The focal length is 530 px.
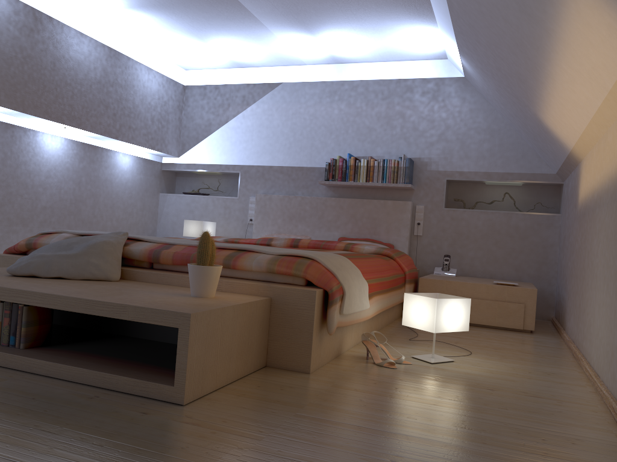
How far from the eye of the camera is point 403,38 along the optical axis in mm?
4687

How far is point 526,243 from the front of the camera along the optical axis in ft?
15.8

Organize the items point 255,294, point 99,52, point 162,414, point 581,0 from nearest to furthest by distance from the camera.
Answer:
1. point 162,414
2. point 581,0
3. point 255,294
4. point 99,52

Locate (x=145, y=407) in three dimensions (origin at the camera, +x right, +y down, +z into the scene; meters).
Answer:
(-0.52, 0.57, 1.72)

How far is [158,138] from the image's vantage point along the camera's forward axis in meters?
5.74

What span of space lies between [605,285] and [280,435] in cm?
172

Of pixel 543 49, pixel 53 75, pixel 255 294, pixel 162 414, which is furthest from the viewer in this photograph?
pixel 53 75

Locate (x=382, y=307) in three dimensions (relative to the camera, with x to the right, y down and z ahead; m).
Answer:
(0.46, 0.47, 3.29)

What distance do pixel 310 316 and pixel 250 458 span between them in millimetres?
947

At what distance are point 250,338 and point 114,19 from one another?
12.4ft

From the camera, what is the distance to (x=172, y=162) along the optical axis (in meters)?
6.15

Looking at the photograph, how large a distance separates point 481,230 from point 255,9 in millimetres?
2778

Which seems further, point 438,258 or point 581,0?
point 438,258

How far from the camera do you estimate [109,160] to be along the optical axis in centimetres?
539

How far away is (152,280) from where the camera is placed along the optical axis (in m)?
2.58

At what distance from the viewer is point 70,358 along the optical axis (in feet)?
6.64

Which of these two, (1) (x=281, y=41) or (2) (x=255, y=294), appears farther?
(1) (x=281, y=41)

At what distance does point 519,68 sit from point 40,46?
11.8 feet

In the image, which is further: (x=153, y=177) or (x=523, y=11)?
(x=153, y=177)

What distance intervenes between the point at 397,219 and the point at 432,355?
8.17ft

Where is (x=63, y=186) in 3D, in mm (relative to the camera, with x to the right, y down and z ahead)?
(-2225, -402, 4854)

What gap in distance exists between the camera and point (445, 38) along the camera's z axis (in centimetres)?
446

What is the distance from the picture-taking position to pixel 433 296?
291 centimetres
